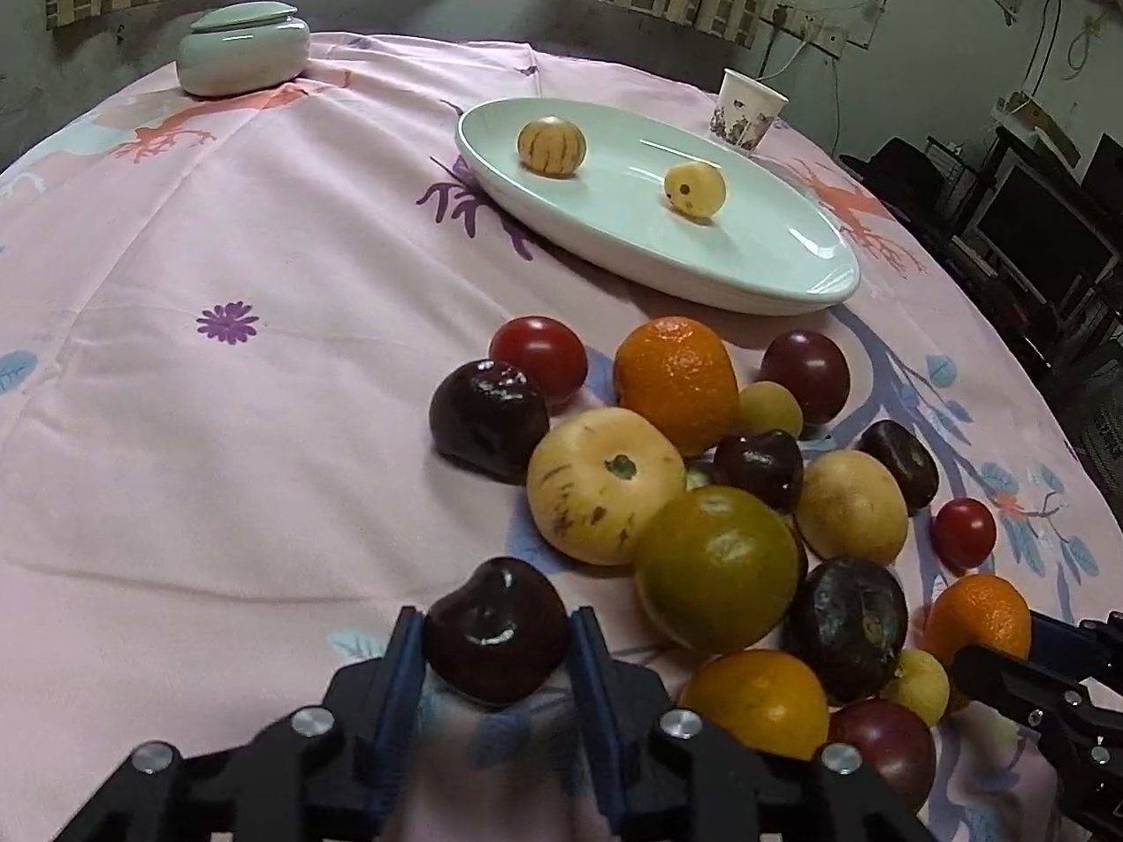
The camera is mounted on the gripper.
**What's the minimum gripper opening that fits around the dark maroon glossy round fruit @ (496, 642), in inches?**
Best guess: 1.3 inches.

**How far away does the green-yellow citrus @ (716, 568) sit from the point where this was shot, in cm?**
10.7 centimetres, roughly.

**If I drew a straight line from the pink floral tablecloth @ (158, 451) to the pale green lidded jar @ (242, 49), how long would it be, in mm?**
roughly 448 millimetres

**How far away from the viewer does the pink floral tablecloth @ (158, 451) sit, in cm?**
14.9 centimetres, roughly.

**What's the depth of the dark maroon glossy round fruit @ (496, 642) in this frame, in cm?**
It's about 11.1 centimetres away.

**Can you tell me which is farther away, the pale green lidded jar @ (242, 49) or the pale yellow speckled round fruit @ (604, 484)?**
The pale green lidded jar is the farther one.

